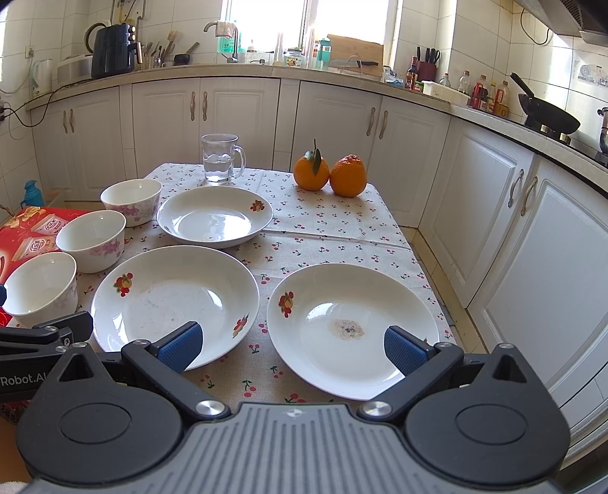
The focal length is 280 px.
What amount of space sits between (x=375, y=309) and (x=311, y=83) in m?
1.13

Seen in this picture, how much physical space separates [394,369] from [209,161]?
523mm

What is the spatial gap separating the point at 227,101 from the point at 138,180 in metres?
0.90

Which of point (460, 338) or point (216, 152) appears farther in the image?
point (460, 338)

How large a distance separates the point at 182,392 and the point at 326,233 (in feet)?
1.40

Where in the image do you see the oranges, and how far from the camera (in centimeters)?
[348,176], 57.3 centimeters

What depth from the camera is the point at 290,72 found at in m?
1.02

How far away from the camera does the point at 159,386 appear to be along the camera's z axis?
6.2cm

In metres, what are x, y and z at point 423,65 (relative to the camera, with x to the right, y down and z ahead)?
(0.779, -1.183, 1.275)

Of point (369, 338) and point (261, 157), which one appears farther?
point (261, 157)

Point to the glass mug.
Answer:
(220, 157)

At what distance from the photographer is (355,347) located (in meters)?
0.28

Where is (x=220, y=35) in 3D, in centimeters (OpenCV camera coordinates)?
(-40.2, -122.9, 113.7)

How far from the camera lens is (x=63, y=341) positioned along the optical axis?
107mm

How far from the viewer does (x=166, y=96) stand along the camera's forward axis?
108.9 cm

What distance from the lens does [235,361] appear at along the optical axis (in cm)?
25.2

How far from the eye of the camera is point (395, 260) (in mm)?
429

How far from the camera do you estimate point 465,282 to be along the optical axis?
1.02 m

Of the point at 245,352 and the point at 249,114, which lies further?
the point at 249,114
